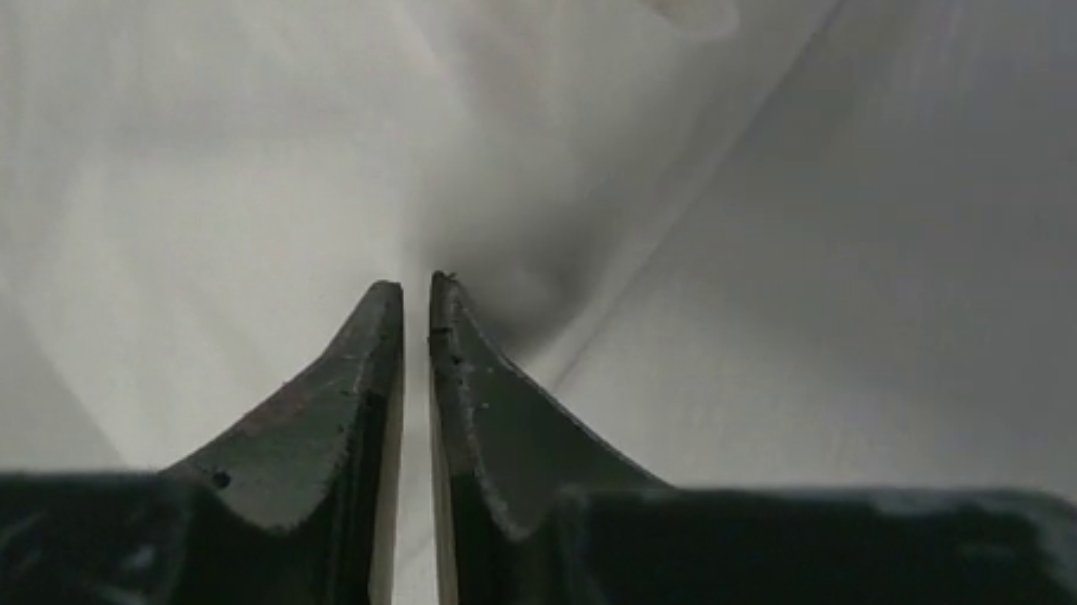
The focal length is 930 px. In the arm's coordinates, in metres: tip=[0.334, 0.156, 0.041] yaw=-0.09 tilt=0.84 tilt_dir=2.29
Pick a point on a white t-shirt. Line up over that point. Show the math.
White t-shirt: at (231, 1)
Going straight down, the gripper lands at: (480, 266)
Gap right in the picture ≈ -0.062 m
Gap up in the picture ≈ 0.039 m
Picture right, in the arm's axes = (cos(yaw), sin(yaw)) = (cos(-0.09), sin(-0.09)) = (0.996, -0.090)
Picture up, in the arm's axes = (-sin(yaw), cos(yaw)) = (0.090, 0.996)
Move = gap right × picture right + gap up × picture up = -0.062 × (0.996, -0.090) + 0.039 × (0.090, 0.996) = (-0.058, 0.044) m
Target = tip + move = (0.334, 0.156) + (-0.058, 0.044) = (0.276, 0.200) m
Length of the move = √((-0.058)² + 0.044²) = 0.073 m
Lined up already (within 0.02 m)? 0.073 ≥ 0.02, so no
